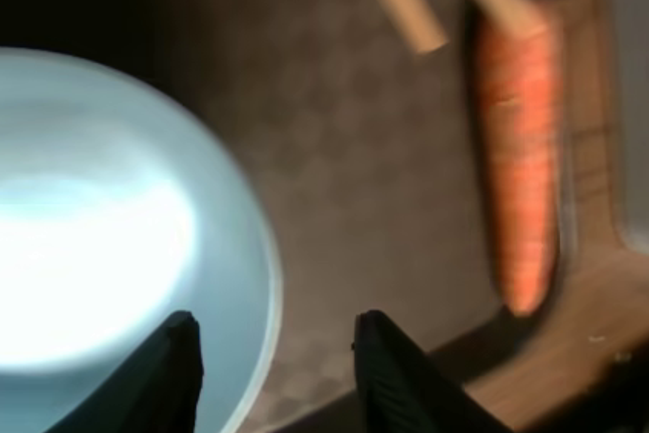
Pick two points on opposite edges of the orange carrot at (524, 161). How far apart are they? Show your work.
Physical size ≈ 2.5 cm
Edges: (488, 161), (556, 161)
Size in the image = 556 - 488 = 68 px
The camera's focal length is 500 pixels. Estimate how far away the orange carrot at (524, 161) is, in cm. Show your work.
Depth = focal length × physical size / size in the image = 500 × 2.5 / 68 = 18.4 cm
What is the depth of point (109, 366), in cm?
15.8
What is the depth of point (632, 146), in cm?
22.9
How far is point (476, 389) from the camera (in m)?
0.233
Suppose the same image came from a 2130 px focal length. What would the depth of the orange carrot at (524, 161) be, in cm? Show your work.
Depth = focal length × physical size / size in the image = 2130 × 2.5 / 68 = 78.3 cm
